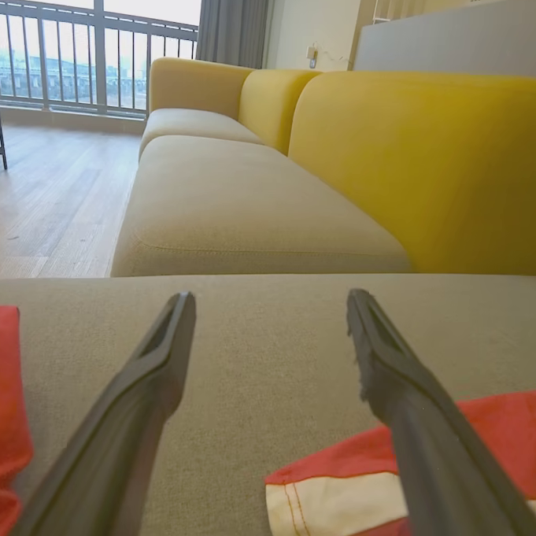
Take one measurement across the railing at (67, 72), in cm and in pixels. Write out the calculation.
Physical size: about 74.2 cm
Edge pixels: (63, 109), (76, 8)
Apparent size = sqrt((76 - 63)^2 + (109 - 8)^2) = 102 px
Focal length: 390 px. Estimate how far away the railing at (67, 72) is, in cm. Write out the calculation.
Depth = focal length * physical size / apparent size = 390 * 74.2 / 102 = 283.7 cm
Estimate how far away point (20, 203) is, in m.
1.514
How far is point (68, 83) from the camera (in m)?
2.968
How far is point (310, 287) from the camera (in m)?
0.462
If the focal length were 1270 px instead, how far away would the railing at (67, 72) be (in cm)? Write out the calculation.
Depth = focal length * physical size / apparent size = 1270 * 74.2 / 102 = 923.9 cm
